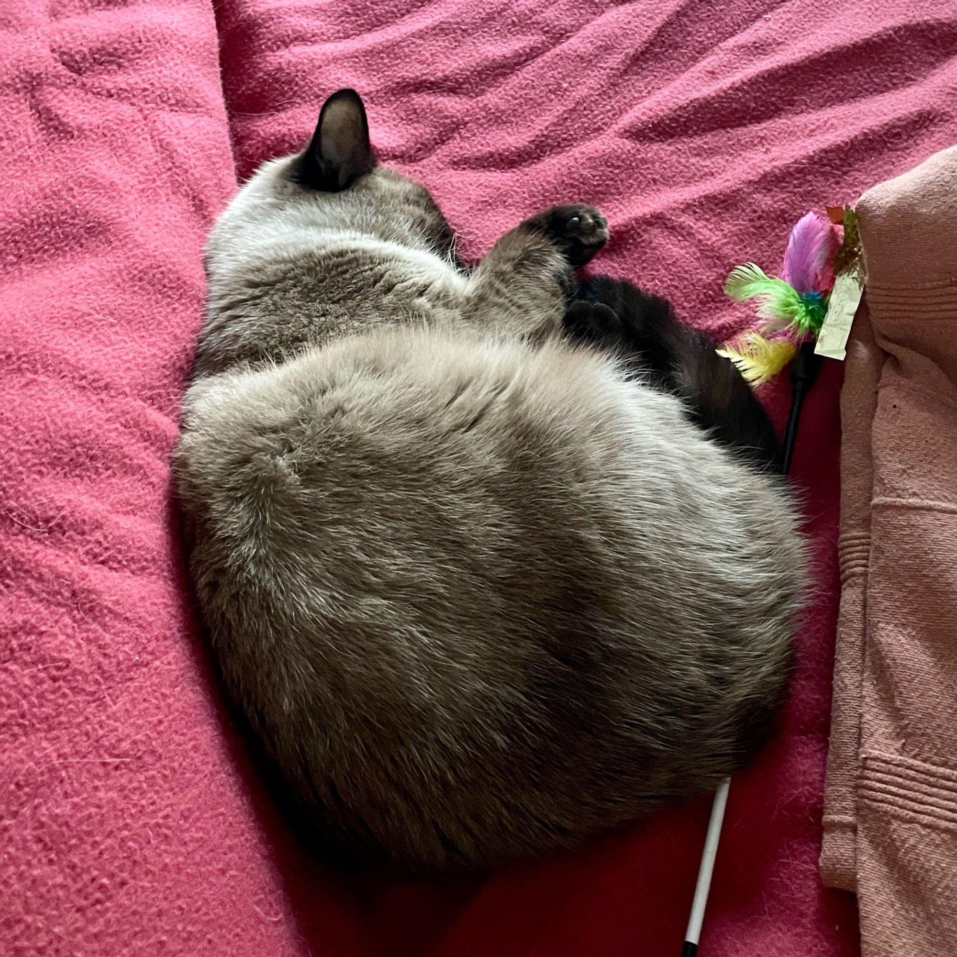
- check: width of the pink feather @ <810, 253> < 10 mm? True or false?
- False.
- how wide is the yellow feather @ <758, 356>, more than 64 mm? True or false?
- False.
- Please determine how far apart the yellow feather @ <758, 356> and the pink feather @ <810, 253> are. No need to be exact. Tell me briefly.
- Somewhere around 63 mm.
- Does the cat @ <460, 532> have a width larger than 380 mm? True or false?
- False.
